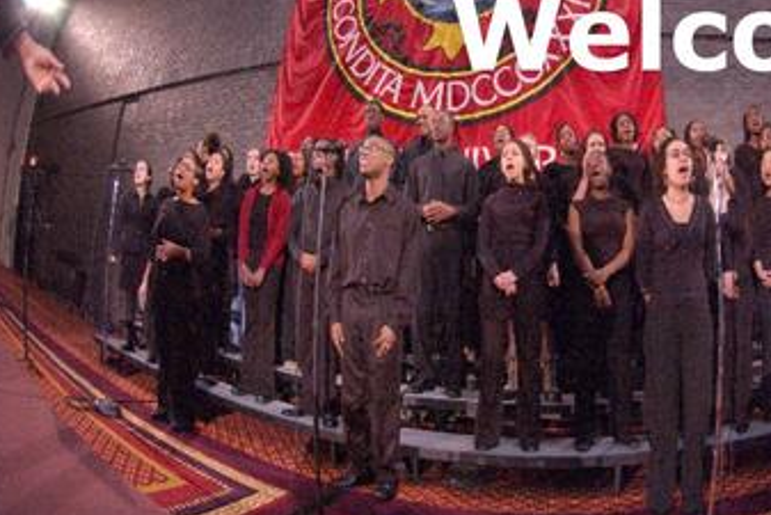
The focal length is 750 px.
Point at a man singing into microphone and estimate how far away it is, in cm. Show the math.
Location: (374, 314)
Opposite edges: (378, 136), (378, 497)
Size in pixels = 497 - 136 = 361 px
Actual size ≈ 174.0 cm
Distance from the camera = focal length × actual size / size in pixels = 750 × 174.0 / 361 = 361.5 cm
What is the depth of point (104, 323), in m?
3.683
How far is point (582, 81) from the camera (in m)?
3.805
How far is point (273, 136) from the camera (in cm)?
364.0
